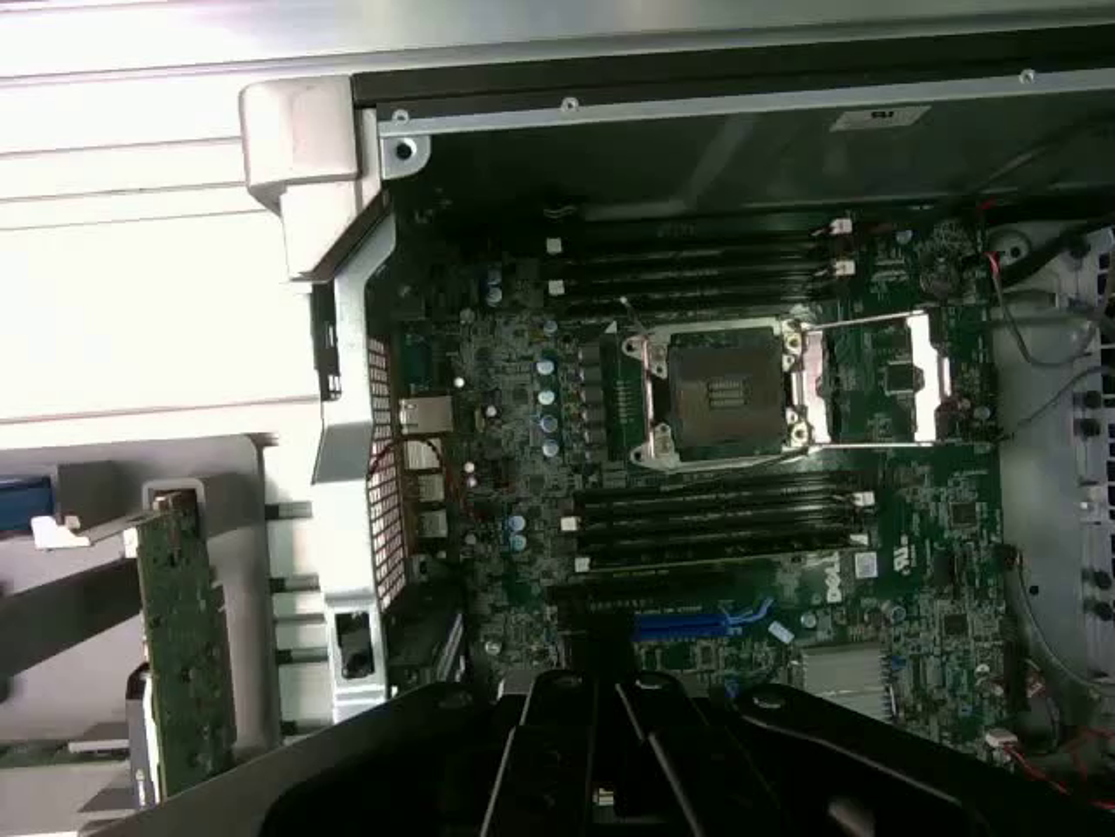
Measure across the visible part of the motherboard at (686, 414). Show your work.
Actual size ≈ 23.9 cm
Edge pixels: (683, 221), (691, 683)
Size in pixels = √((691 − 683)² + (683 − 221)²) = 462 px
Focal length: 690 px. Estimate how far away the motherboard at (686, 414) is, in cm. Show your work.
Distance = focal length × actual size / size in pixels = 690 × 23.9 / 462 = 35.7 cm
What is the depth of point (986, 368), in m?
0.36
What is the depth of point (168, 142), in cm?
36.7
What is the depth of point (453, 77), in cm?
20.0
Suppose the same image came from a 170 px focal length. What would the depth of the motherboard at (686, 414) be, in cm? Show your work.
Distance = focal length × actual size / size in pixels = 170 × 23.9 / 462 = 8.8 cm
